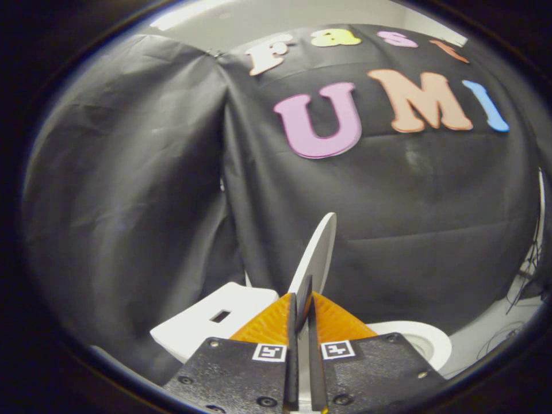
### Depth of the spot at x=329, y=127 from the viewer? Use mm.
548 mm.

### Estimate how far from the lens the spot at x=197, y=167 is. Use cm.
56.1 cm.

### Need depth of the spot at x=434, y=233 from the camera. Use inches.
16.1 in.

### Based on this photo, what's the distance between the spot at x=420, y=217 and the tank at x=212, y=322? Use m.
0.662 m.

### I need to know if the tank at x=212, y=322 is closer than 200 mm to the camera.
No.

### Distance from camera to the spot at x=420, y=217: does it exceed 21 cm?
Yes.

